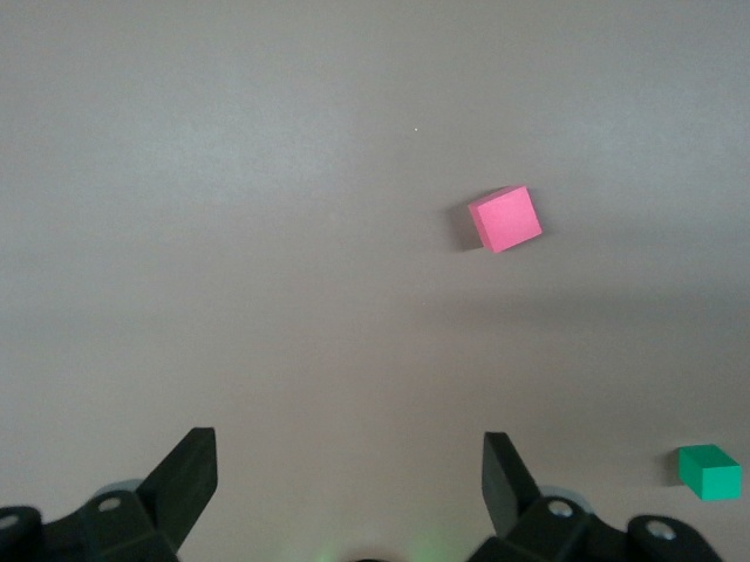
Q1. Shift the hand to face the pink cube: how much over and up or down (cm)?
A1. Correction is 15cm to the right and 11cm up.

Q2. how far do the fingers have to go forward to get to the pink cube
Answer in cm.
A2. Something like 37cm.

